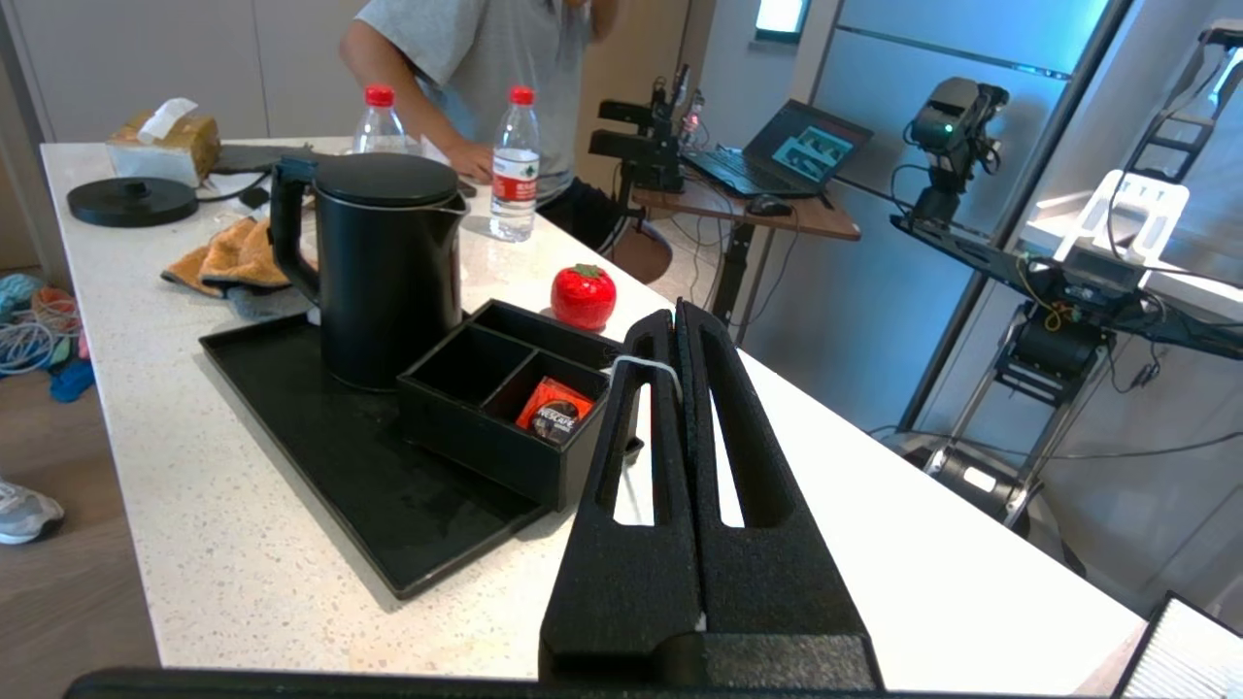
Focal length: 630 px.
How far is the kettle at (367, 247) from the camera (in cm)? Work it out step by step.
Real span ≈ 21.2 cm
Edge pixels: (361, 388), (371, 154)
Span in pixels = √((371 - 361)² + (388 - 154)²) = 234 px
Depth = focal length · real span / span in pixels = 630 · 21.2 / 234 = 57.1 cm
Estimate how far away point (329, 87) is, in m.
2.042
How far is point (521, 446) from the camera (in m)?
0.456
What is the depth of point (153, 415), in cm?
52.3
